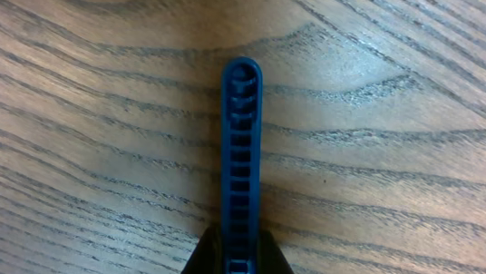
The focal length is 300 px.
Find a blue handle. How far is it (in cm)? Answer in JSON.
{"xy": [242, 80], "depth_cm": 8.3}
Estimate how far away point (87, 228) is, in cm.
9.9
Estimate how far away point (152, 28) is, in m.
0.084
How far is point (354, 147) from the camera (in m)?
0.092
